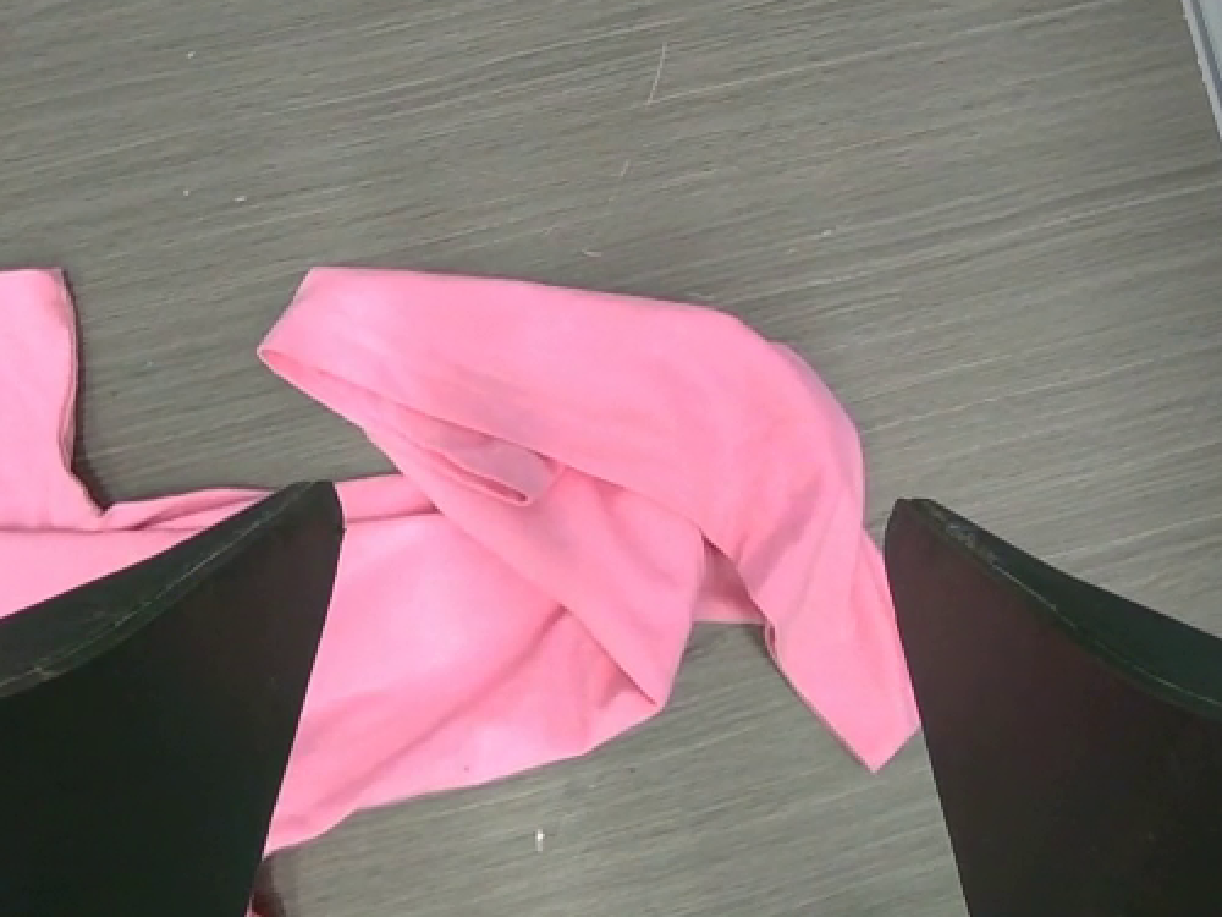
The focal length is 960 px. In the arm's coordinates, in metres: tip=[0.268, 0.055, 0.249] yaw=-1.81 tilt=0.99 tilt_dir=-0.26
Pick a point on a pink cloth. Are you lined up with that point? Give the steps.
Pink cloth: pixel (629, 470)
Spot straight below the gripper: (599, 515)
Error right in the image ≈ 0.012 m
Error up in the image ≈ 0.017 m
Image right, in the arm's axes = (cos(yaw), sin(yaw)) = (cos(-1.81), sin(-1.81)) = (-0.237, -0.972)
Image up, in the arm's axes = (-sin(yaw), cos(yaw)) = (0.972, -0.237)
Move = error right × image right + error up × image up = 0.012 × (-0.237, -0.972) + 0.017 × (0.972, -0.237) = (0.014, -0.016) m
New position = tip + move = (0.268, 0.055) + (0.014, -0.016) = (0.282, 0.039) m
Length of the move = √(0.014² + (-0.016)²) = 0.021 m
Lined up (within 0.02 m)? 0.021 ≥ 0.02, so no
